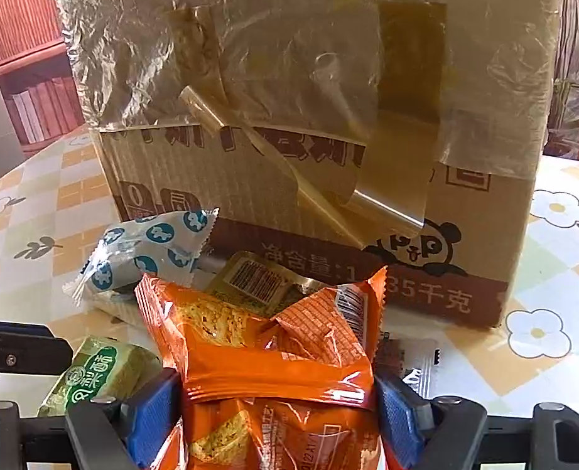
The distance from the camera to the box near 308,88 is 209 mm.
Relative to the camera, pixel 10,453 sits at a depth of 62 mm.
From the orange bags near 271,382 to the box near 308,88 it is 139 mm.
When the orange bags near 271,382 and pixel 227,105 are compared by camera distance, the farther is pixel 227,105.
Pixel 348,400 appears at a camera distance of 118 mm.
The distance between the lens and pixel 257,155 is 250 mm.
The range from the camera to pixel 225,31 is 211 mm.
